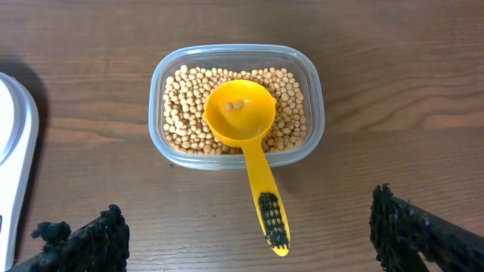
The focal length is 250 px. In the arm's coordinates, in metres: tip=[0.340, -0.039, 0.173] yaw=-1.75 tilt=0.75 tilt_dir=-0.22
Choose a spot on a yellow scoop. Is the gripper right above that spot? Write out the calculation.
Yellow scoop: pixel (241, 113)
Going straight down, the gripper lands at: (232, 218)
Error right in the picture ≈ 0.007 m
Error up in the picture ≈ 0.103 m
Picture right, in the arm's axes = (cos(yaw), sin(yaw)) = (cos(-1.75), sin(-1.75)) = (-0.178, -0.984)
Picture up, in the arm's axes = (-sin(yaw), cos(yaw)) = (0.984, -0.178)
Move = error right × picture right + error up × picture up = 0.007 × (-0.178, -0.984) + 0.103 × (0.984, -0.178) = (0.100, -0.025) m
Target = tip + move = (0.340, -0.039) + (0.100, -0.025) = (0.440, -0.064) m
Length of the move = √(0.100² + (-0.025)²) = 0.103 m
Lined up (within 0.02 m)? 0.103 ≥ 0.02, so no
